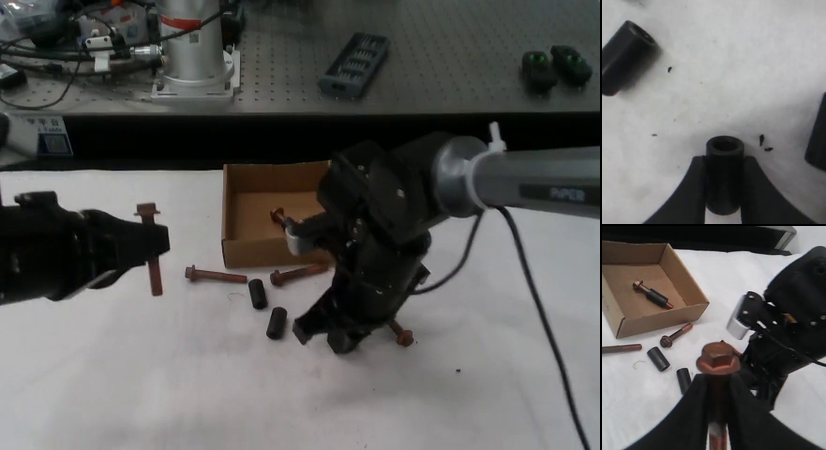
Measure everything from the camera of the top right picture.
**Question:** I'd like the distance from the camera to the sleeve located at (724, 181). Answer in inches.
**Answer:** 4.1 in

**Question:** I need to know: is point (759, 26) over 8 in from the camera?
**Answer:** no

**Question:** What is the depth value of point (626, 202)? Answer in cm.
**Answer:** 13.3 cm

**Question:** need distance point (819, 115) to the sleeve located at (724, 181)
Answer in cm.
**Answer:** 4.9 cm

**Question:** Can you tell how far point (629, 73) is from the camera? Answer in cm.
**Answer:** 10.8 cm

